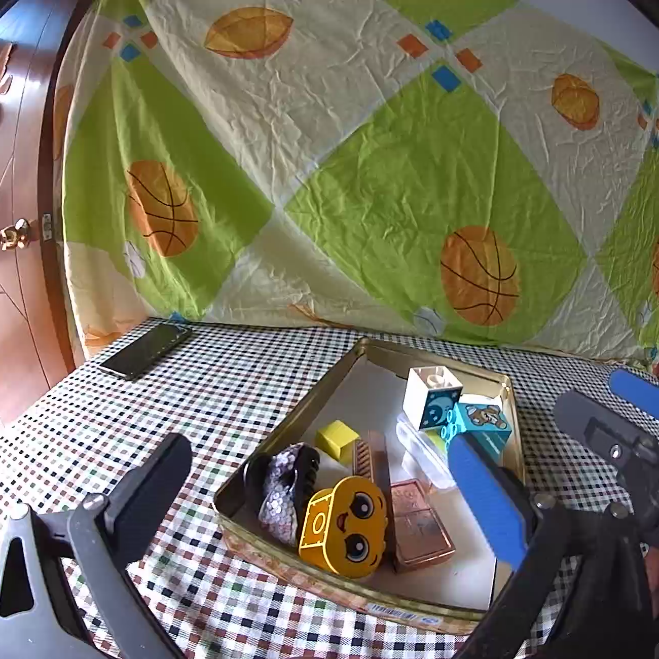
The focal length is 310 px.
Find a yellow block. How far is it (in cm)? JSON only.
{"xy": [337, 438], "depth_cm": 24.3}
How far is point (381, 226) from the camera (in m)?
0.406
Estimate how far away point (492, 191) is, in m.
0.361
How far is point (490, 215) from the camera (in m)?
0.378
